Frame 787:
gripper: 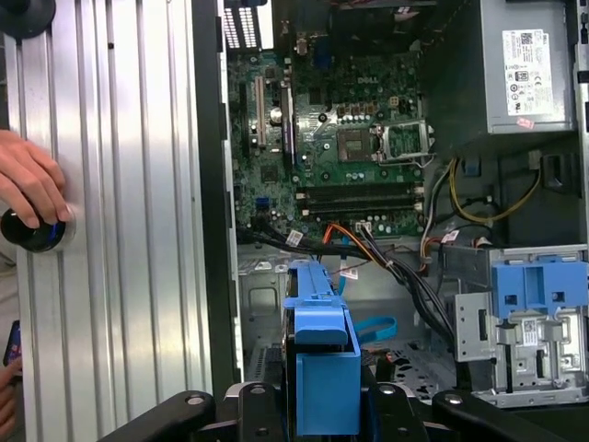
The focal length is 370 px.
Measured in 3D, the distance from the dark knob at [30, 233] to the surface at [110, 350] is 7.1 inches.
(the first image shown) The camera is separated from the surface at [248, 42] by 17.2 inches.
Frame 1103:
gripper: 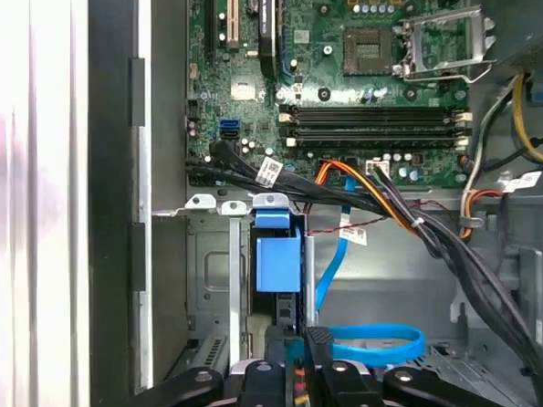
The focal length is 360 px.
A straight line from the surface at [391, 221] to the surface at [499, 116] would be 5.2 inches long.
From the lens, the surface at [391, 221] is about 13.0 inches away.
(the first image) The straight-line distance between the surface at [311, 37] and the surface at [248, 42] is 3.0 inches.
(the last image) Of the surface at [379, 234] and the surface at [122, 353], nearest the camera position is the surface at [122, 353].
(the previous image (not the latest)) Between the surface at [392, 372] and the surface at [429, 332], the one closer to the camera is the surface at [392, 372].
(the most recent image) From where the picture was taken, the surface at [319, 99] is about 12.4 inches away.
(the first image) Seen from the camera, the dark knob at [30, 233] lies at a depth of 16.8 inches.
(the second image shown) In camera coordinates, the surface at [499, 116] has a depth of 12.4 inches.
